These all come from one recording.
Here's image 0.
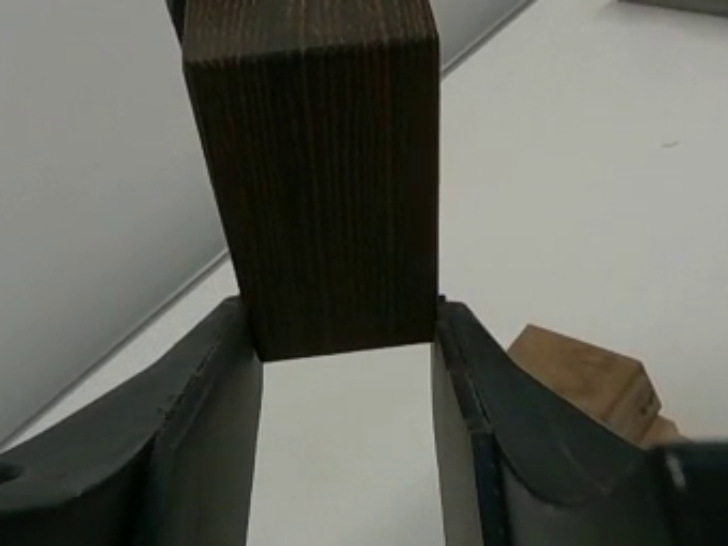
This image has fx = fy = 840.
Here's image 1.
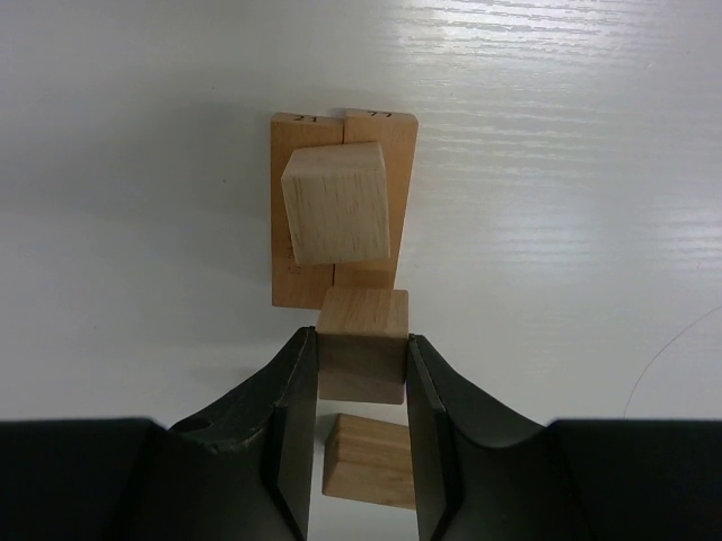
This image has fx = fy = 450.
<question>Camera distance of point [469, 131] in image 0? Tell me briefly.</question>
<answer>Maybe 0.667 metres.</answer>
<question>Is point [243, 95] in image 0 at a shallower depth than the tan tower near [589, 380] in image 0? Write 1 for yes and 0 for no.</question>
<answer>1</answer>
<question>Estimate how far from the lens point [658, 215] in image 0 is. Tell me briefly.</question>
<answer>Roughly 0.490 metres.</answer>
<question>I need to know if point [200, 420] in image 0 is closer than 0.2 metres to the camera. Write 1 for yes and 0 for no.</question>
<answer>1</answer>
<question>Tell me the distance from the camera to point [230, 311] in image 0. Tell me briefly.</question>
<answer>Estimated at 0.140 metres.</answer>
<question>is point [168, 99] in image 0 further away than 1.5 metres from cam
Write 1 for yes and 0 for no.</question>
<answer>0</answer>
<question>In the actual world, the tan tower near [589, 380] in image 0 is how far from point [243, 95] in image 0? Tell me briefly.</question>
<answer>approx 0.263 metres</answer>
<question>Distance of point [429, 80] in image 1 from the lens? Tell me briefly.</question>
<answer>Maybe 0.152 metres.</answer>
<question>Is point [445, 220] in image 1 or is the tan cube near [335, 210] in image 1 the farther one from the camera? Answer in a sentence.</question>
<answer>Point [445, 220] in image 1 is the more distant one.</answer>
